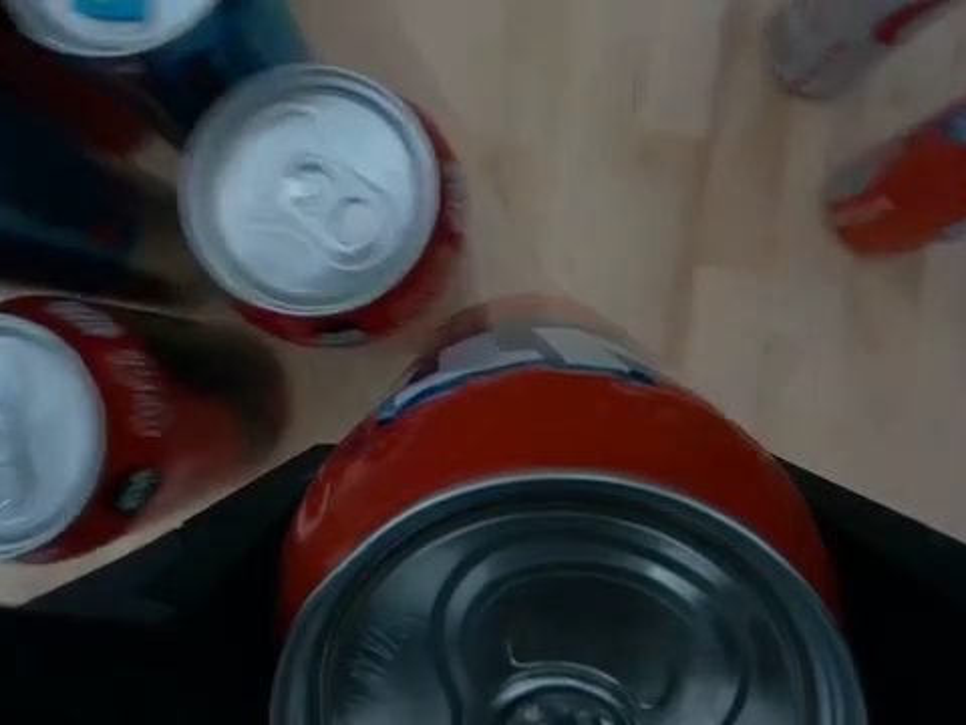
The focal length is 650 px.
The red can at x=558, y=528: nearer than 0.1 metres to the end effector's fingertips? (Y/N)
Y.
